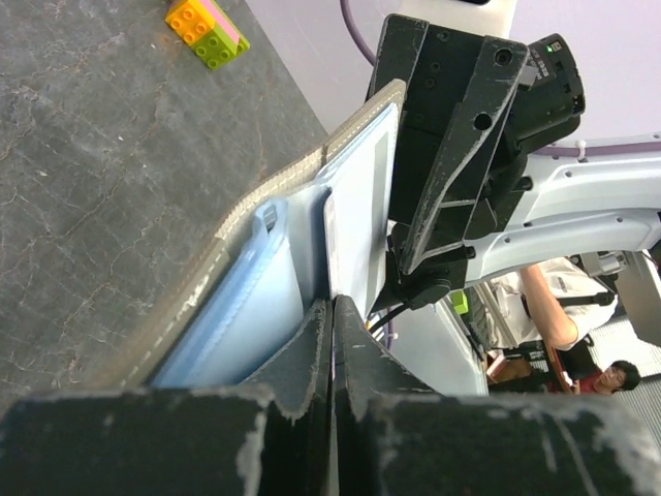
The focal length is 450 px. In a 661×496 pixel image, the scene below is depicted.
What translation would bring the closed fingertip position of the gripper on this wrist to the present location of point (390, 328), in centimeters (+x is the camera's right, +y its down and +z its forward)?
(8.0, 8.8, 44.6)

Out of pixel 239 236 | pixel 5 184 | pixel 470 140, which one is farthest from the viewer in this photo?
pixel 5 184

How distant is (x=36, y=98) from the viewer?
267 millimetres

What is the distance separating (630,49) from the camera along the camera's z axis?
59.6 cm

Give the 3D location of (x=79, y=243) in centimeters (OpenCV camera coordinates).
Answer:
(-14.3, -0.3, 25.6)

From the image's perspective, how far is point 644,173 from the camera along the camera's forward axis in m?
0.368

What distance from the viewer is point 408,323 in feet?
2.204

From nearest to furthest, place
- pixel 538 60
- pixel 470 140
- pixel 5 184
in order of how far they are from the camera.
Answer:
pixel 470 140 < pixel 5 184 < pixel 538 60

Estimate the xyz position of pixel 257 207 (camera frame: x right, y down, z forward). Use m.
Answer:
(-0.018, -0.010, 0.111)

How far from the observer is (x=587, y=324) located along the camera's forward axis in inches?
54.42

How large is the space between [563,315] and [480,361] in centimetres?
45.7

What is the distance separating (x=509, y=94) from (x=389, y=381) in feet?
0.570

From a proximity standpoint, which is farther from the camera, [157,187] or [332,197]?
[157,187]

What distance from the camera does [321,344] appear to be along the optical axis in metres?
0.100

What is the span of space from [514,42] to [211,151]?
10.92 inches

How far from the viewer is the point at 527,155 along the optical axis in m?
0.342

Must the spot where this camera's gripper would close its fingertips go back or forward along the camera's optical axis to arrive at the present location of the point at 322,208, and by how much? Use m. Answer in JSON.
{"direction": "back", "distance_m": 0.027}

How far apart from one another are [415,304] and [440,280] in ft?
0.141

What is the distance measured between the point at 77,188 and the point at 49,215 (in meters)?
0.029

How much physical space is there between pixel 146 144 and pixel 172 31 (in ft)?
0.514

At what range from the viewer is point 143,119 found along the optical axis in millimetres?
341

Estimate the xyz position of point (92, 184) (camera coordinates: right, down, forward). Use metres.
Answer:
(-0.148, -0.039, 0.278)

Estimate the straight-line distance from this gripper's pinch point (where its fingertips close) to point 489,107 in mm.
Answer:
123

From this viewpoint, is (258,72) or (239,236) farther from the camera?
(258,72)

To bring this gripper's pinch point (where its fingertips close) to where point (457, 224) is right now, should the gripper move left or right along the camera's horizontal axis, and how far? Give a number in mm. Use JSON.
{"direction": "right", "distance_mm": 67}

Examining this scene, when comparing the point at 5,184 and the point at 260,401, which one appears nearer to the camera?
the point at 260,401

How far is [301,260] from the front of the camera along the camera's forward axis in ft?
0.396
